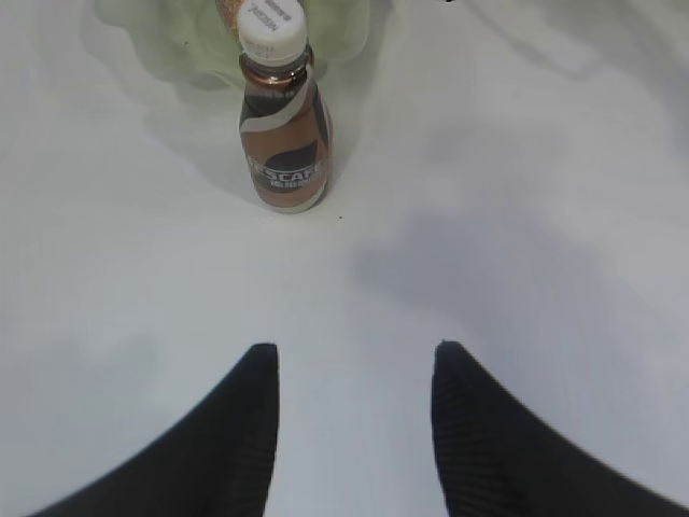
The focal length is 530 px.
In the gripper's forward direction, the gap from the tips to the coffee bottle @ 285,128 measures 19.3 centimetres.
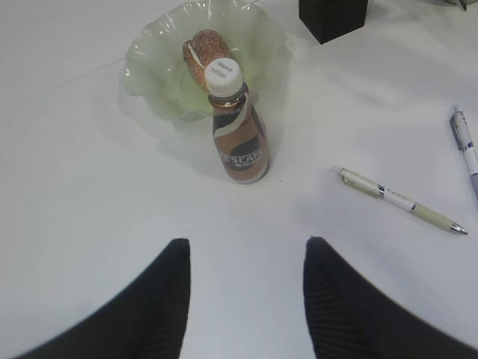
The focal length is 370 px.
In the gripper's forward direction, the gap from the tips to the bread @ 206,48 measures 39.7 centimetres.
